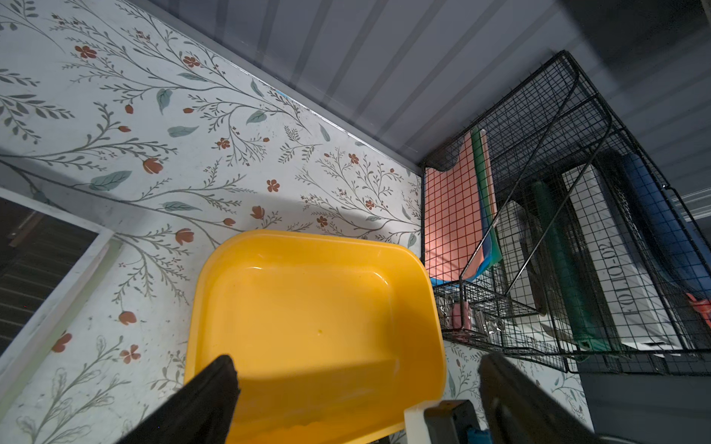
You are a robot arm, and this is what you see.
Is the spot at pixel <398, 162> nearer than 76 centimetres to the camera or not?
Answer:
yes
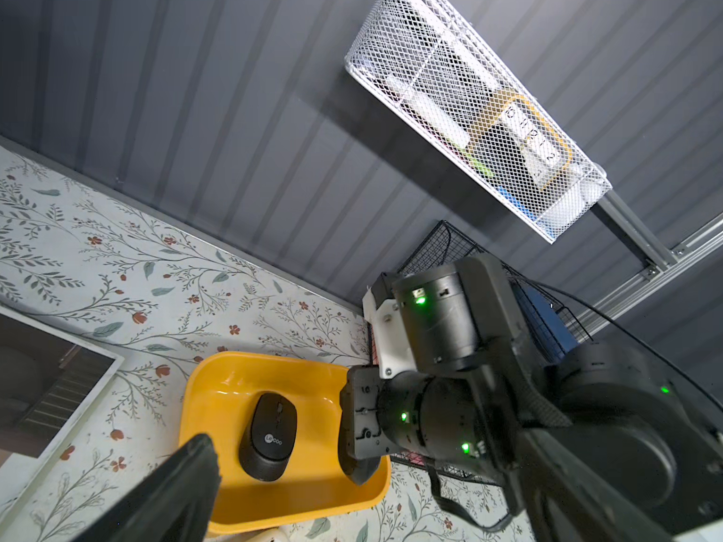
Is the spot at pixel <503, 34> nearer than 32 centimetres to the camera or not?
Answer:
no
